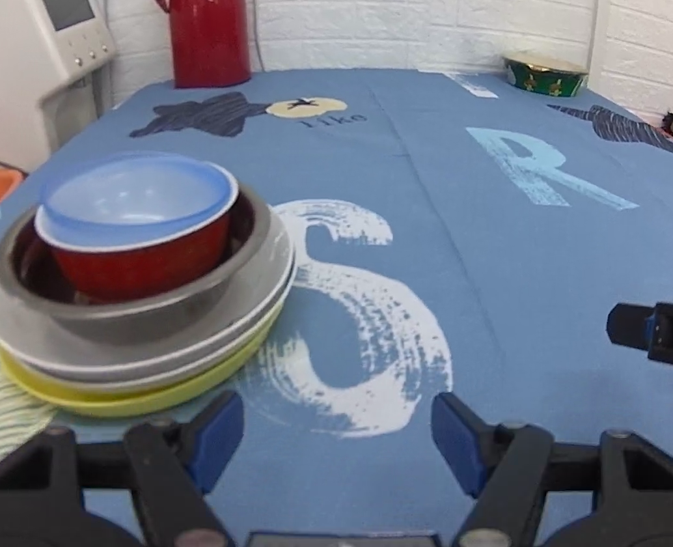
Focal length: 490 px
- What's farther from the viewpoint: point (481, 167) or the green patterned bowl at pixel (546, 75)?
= green patterned bowl at pixel (546, 75)
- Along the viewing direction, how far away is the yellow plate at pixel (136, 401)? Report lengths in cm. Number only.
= 19.6
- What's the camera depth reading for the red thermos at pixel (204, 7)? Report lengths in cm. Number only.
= 67.6
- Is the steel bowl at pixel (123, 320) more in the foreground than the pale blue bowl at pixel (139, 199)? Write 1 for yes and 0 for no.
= 1
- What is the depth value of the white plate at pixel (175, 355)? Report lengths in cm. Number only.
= 18.9
